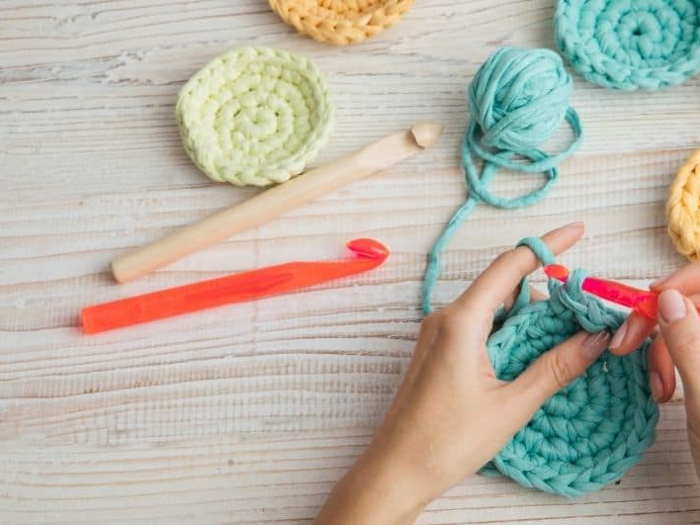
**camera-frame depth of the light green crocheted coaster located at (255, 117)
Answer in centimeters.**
about 64.2 cm

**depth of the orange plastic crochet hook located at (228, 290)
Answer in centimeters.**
about 61.4 cm

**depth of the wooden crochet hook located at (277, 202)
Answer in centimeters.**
about 61.9 cm

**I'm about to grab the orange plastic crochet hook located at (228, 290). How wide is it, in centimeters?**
about 1.2 cm

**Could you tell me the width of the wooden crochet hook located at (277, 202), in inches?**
about 0.5 in

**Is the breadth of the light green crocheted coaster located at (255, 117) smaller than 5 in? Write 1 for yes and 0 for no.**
1

